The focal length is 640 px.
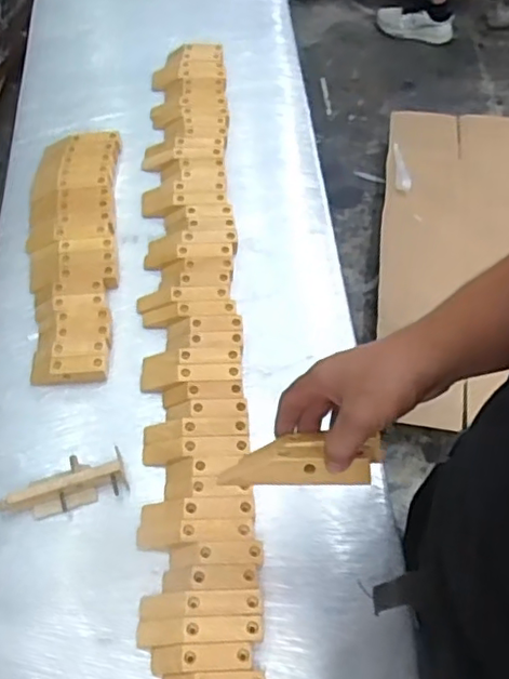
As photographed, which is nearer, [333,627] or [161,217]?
[333,627]

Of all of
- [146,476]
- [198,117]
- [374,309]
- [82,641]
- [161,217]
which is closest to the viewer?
[82,641]

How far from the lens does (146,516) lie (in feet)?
2.334

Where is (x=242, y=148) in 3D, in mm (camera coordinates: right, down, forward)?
(-21, -316, 1076)

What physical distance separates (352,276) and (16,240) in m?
1.088

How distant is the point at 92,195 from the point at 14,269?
16.6 centimetres

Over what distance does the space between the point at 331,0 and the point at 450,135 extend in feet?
3.065

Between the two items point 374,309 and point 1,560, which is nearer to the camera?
point 1,560

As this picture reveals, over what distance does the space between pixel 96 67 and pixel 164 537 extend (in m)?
0.902

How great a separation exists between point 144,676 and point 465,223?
1497 millimetres

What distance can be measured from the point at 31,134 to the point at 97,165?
17.0 centimetres

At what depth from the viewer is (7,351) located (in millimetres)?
852

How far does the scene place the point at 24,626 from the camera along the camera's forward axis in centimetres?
64.8

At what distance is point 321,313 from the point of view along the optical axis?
0.939 m

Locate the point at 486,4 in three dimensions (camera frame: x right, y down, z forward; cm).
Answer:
(81.5, -118.0, 237.1)

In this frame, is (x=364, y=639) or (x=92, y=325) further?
(x=92, y=325)

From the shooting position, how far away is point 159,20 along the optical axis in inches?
49.16

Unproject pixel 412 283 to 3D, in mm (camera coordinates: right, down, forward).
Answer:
(407, -143, 1710)

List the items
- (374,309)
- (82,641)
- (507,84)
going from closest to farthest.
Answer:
(82,641), (374,309), (507,84)

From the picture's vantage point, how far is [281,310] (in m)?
0.920

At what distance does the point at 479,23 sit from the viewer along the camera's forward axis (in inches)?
93.34

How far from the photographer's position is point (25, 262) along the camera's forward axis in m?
0.921

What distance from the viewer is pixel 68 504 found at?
0.717 metres
